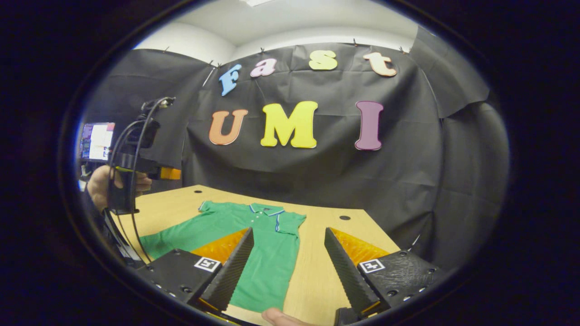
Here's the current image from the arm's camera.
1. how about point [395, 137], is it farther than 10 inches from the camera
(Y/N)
Y
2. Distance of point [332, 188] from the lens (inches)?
Roughly 30.8 inches
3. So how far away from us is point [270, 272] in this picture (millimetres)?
Roughly 261 millimetres
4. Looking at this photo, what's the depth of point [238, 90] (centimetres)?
Roughly 95.0 centimetres
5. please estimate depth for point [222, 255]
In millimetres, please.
Roughly 79 millimetres
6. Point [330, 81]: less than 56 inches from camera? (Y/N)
Y
